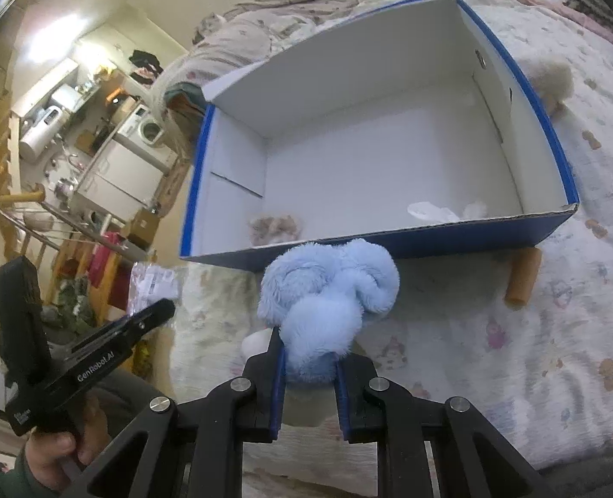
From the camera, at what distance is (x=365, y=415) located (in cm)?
6.4

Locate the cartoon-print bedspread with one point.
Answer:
(569, 335)

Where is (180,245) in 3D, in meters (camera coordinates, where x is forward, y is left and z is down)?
(0.266, 0.137, -0.005)

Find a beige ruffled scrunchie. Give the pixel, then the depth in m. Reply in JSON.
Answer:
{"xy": [275, 226], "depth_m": 0.330}

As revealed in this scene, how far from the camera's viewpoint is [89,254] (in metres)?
1.448

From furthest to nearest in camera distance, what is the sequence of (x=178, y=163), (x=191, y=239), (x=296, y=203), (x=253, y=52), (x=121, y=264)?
(x=178, y=163) > (x=121, y=264) > (x=253, y=52) > (x=296, y=203) > (x=191, y=239)

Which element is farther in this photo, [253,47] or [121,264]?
[121,264]

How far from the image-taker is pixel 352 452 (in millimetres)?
178

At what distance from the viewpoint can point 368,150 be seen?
0.295 meters

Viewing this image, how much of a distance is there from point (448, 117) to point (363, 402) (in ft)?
0.980

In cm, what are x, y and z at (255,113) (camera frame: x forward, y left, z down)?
(34.2, 7.3, -19.7)

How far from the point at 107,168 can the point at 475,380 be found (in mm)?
2950

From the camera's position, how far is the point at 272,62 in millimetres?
252

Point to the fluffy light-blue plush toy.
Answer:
[333,288]

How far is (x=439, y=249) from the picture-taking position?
19.0cm

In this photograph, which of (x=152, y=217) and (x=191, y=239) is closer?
(x=191, y=239)

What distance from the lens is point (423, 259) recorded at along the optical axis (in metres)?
0.232

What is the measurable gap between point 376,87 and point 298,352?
0.324m

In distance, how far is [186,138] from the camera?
0.714 metres
